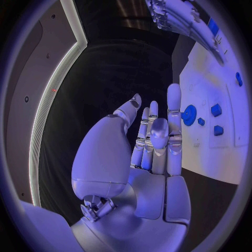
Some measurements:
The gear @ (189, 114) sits 7 inches from the camera.
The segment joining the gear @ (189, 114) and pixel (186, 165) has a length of 5 inches.
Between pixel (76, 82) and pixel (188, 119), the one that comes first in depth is pixel (188, 119).
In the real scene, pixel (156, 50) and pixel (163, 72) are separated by 13 inches, point to point.
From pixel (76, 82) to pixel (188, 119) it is 52 inches.
